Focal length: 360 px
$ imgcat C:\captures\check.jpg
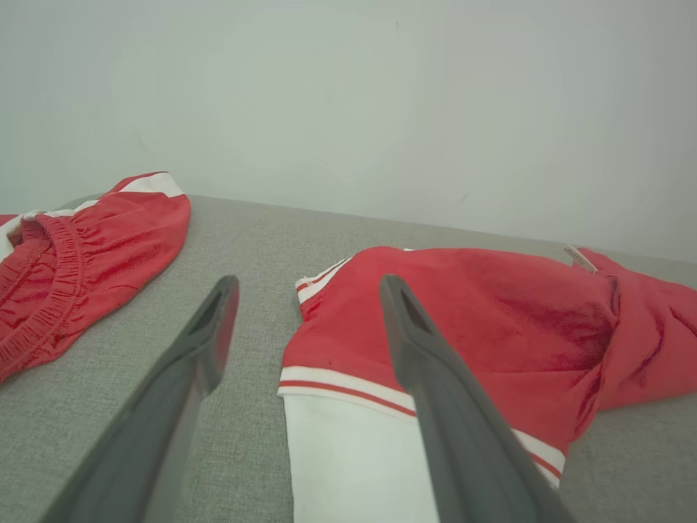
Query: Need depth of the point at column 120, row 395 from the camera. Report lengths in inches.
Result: 7.3 inches, roughly.
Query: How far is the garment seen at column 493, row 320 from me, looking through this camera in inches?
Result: Its depth is about 10.3 inches.
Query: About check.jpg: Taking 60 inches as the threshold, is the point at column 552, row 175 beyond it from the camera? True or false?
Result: false
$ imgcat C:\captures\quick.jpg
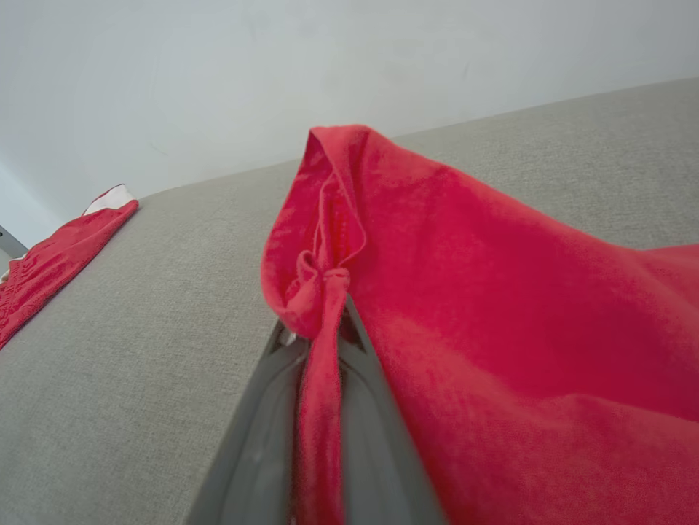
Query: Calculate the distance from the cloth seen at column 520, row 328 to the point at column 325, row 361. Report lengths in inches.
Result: Close to 3.4 inches.
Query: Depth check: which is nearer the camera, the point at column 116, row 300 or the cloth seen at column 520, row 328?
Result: It's the cloth seen at column 520, row 328.
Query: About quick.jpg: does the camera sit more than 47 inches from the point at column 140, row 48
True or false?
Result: false
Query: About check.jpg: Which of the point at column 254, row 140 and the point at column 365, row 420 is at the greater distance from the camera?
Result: That's the point at column 254, row 140.
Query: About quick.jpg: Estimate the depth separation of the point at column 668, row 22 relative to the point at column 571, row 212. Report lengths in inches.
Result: Around 7.4 inches deeper.
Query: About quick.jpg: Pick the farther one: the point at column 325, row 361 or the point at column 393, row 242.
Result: I'd go with the point at column 393, row 242.
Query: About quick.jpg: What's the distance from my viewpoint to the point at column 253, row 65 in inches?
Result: The depth is 20.9 inches.
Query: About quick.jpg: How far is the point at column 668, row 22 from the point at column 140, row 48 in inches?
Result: My estimate is 27.0 inches.
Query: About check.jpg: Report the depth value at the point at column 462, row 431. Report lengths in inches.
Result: Maybe 2.6 inches.
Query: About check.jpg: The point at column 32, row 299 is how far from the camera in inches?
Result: Looks like 8.4 inches.
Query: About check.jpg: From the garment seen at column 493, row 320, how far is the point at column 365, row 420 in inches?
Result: Looks like 4.8 inches.
